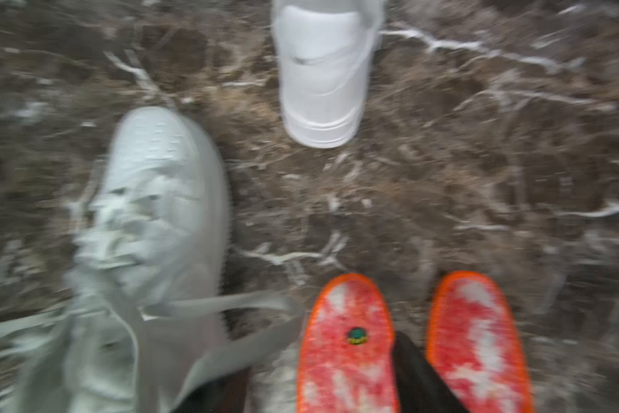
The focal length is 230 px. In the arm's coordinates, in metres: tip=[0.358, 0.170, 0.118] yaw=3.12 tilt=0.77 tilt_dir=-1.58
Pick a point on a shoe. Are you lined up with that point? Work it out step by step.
Shoe: pixel (326, 33)
Where the gripper would land, going straight down: (322, 318)
Offset right in the image ~ 0.002 m
Offset up in the image ~ 0.144 m
Image right, in the arm's axes = (cos(yaw), sin(yaw)) = (cos(3.12), sin(3.12)) = (-1.000, 0.022)
Image up, in the arm's axes = (-sin(yaw), cos(yaw)) = (-0.022, -1.000)
Move = offset right * image right + offset up * image up = 0.002 * (-1.000, 0.022) + 0.144 * (-0.022, -1.000) = (-0.005, -0.144) m
New position = tip + move = (0.358, 0.170) + (-0.005, -0.144) = (0.353, 0.026) m
Length of the move = sqrt((-0.005)**2 + (-0.144)**2) = 0.144 m
Lined up (within 0.02 m)? 0.144 >= 0.02, so no
